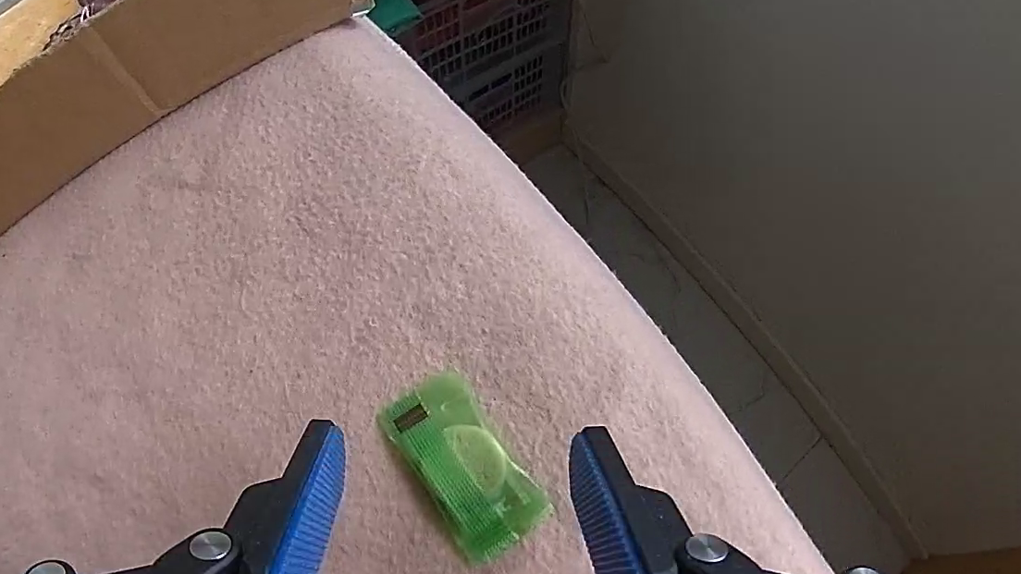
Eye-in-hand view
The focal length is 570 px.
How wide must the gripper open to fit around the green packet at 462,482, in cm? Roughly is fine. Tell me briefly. The width of the green packet at 462,482 is 2cm.
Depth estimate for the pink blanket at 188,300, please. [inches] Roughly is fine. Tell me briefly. Along the camera's viewing axis, the pink blanket at 188,300 is 7in out.
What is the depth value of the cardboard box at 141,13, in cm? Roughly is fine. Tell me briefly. In this image, the depth of the cardboard box at 141,13 is roughly 16cm.
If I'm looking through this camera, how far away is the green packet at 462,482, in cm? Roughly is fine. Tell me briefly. Along the camera's viewing axis, the green packet at 462,482 is 14cm out.
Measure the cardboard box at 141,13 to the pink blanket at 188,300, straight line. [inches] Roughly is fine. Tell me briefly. Between the cardboard box at 141,13 and the pink blanket at 188,300, the distance is 4in.
